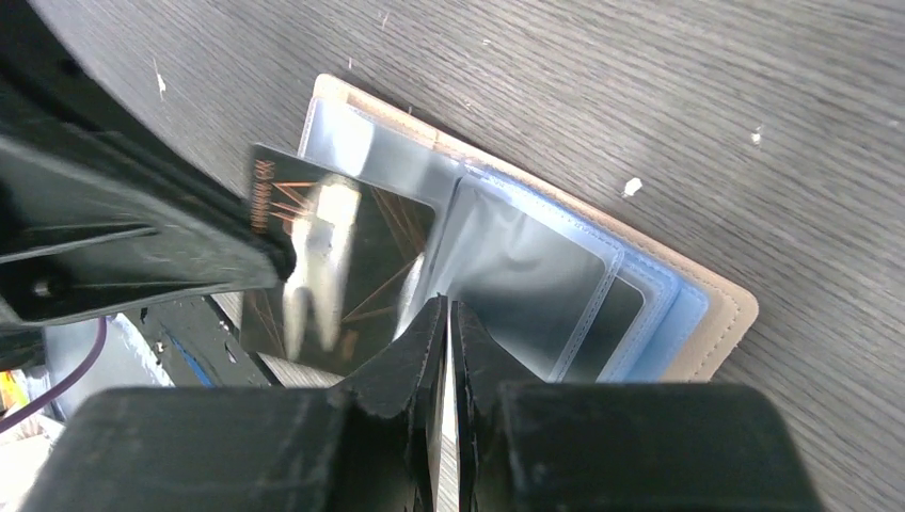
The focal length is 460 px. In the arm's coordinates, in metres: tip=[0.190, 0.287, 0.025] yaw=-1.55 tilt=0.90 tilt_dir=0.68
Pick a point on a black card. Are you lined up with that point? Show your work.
Black card: pixel (394, 221)
Where the gripper would land, going straight down: (470, 299)
Offset right in the picture ≈ -0.006 m
Offset up in the picture ≈ 0.029 m
Picture right, in the arm's axes = (cos(yaw), sin(yaw)) = (cos(-1.55), sin(-1.55)) = (0.021, -1.000)
Picture up, in the arm's axes = (-sin(yaw), cos(yaw)) = (1.000, 0.021)
Move = offset right × picture right + offset up × picture up = -0.006 × (0.021, -1.000) + 0.029 × (1.000, 0.021) = (0.029, 0.007) m
New position = tip + move = (0.190, 0.287) + (0.029, 0.007) = (0.219, 0.294) m
Distance to move = √(0.029² + 0.007²) = 0.030 m
Lined up (within 0.02 m)? 0.030 ≥ 0.02, so no
